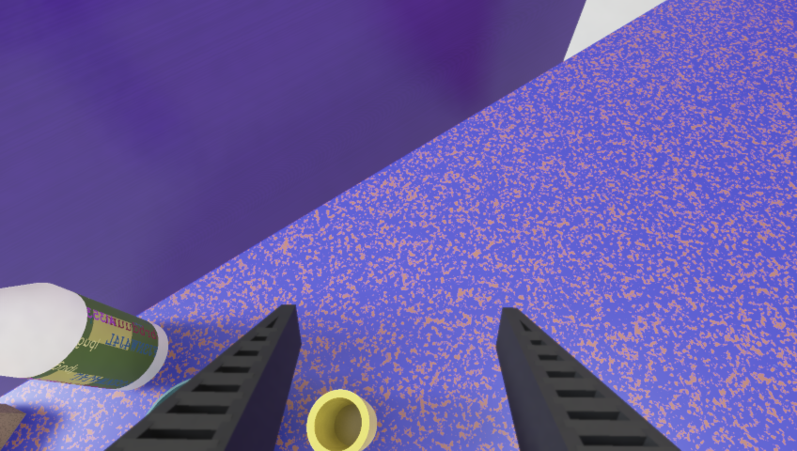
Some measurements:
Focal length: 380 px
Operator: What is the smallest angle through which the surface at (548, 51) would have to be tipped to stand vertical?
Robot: 0 degrees.
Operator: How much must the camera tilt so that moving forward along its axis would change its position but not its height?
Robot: 62 degrees.
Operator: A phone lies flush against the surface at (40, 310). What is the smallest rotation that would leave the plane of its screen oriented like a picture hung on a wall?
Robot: 28 degrees.
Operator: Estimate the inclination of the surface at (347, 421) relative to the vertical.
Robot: 90 degrees.
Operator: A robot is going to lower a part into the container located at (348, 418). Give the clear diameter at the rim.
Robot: 3 cm.
